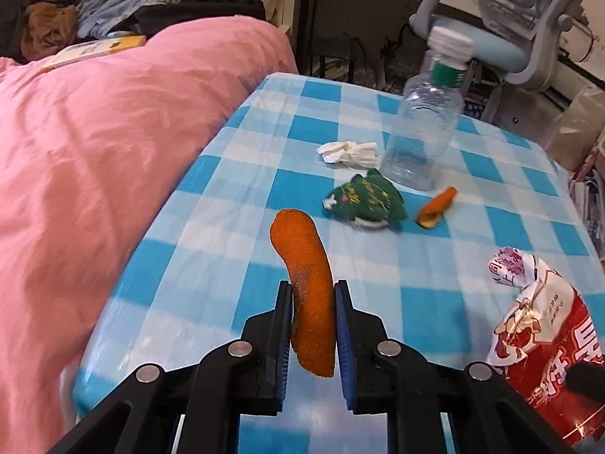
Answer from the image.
Is the white tissue wad at (348, 153) nearer the camera than the long curved orange peel at (299, 249), or is it the reverse?
Answer:
the long curved orange peel
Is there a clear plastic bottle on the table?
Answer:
Yes, there is.
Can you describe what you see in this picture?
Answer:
My black gripper is around a curved orange strip above a table with a blue and white checked cover, which also holds a clear bottle, crumpled wrappers, a white wad and a smaller orange piece, with pink bedding alongside.
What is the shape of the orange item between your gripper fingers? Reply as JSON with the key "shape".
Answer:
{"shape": "long, slightly curved strip"}
Would the green crumpled wrapper at (367, 202) make it through a 10 centimeters-wide passage? (yes/no)
Answer:
yes
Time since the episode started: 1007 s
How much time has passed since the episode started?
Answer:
1007 seconds have passed since the episode started.
